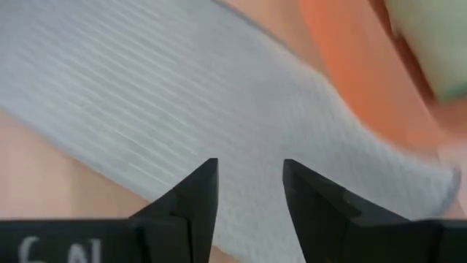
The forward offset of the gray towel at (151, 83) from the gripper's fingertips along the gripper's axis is 0.091 m.
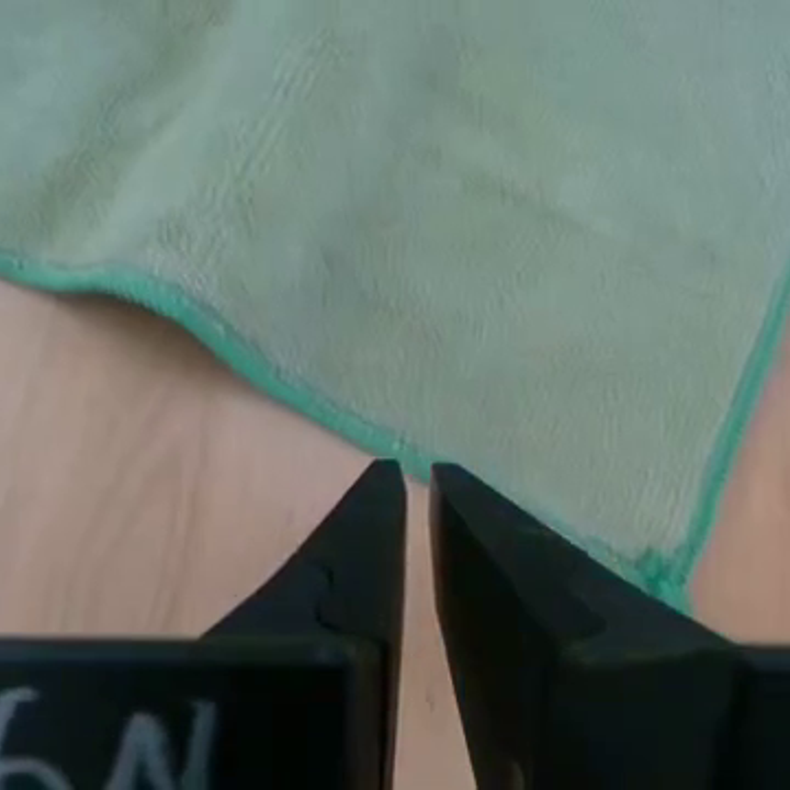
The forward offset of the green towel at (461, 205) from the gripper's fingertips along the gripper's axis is 0.117 m.
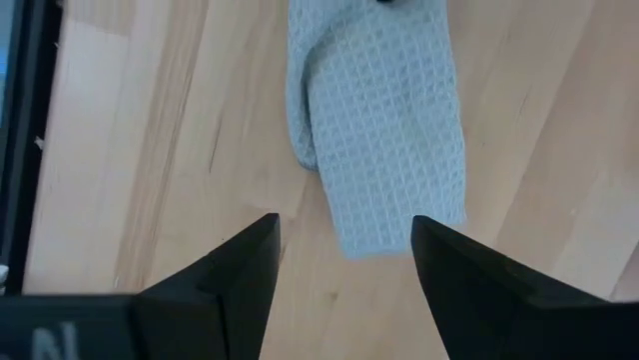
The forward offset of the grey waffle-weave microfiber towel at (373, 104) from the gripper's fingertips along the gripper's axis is 0.101 m.
